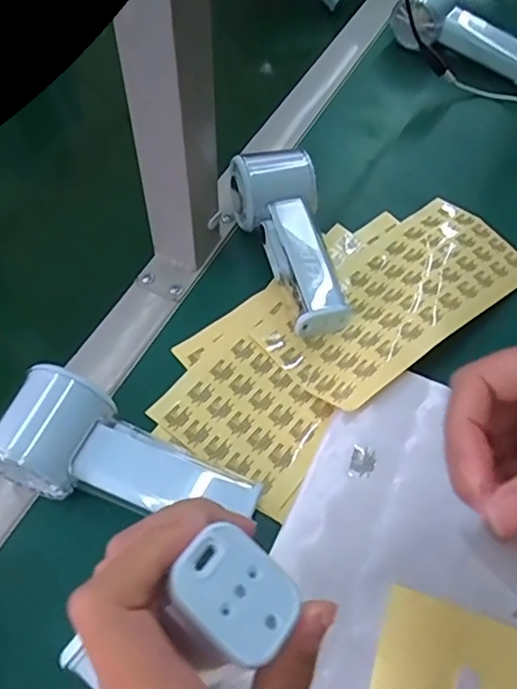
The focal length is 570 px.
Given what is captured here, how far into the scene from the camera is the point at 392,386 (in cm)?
36.2

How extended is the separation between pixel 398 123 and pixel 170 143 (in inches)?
11.11

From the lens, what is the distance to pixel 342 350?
1.294 feet

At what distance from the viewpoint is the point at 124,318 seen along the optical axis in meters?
0.416

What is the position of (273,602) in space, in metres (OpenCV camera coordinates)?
(0.005, 0.080, 0.180)

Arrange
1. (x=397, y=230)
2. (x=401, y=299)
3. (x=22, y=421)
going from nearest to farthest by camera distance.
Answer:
(x=22, y=421) < (x=401, y=299) < (x=397, y=230)

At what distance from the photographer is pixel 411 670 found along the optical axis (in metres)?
0.276

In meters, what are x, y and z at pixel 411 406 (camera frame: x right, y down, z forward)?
(0.095, 0.038, 0.354)

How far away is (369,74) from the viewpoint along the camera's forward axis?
603 millimetres

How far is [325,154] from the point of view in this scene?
0.532 metres

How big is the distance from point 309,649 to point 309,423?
195 millimetres

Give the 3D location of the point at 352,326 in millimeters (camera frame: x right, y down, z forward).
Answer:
(68, -13, 408)

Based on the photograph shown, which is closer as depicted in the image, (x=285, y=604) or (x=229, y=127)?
(x=285, y=604)

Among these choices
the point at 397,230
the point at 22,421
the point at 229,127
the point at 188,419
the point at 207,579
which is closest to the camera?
the point at 207,579

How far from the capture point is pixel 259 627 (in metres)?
0.175

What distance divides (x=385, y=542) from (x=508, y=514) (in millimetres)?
135

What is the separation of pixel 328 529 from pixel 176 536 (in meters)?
0.159

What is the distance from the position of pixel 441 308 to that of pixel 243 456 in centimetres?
17.2

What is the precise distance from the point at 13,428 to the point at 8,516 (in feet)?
0.244

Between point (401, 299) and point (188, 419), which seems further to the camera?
point (401, 299)

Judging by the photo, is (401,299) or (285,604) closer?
(285,604)

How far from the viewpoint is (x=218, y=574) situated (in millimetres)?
180

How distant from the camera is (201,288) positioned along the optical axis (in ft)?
1.407
